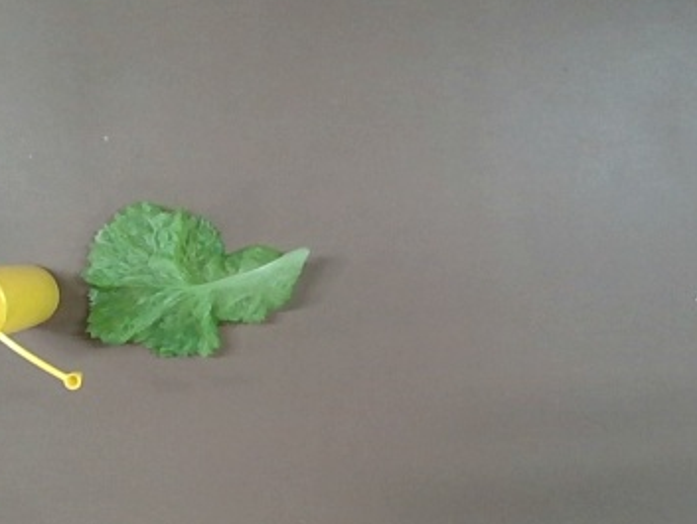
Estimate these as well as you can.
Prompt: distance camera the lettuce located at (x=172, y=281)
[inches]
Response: 22.1

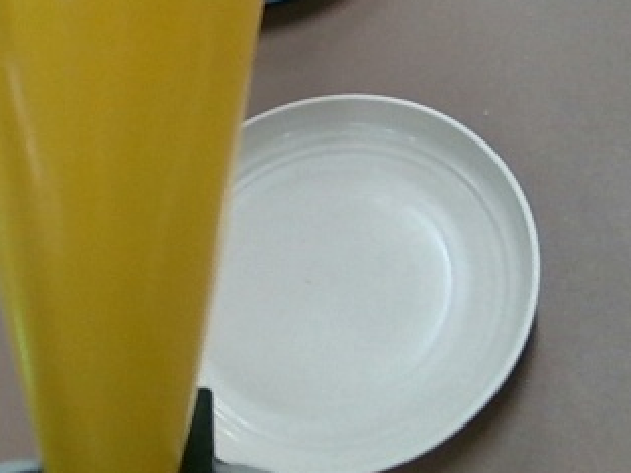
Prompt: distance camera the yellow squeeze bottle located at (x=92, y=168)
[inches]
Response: 3.3

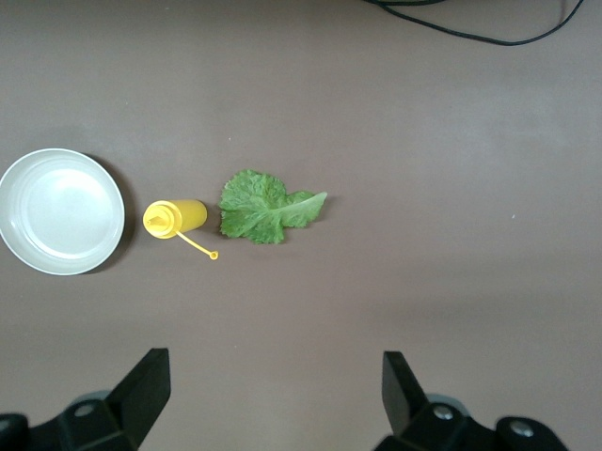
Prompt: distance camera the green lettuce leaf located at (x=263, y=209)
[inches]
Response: 22.3

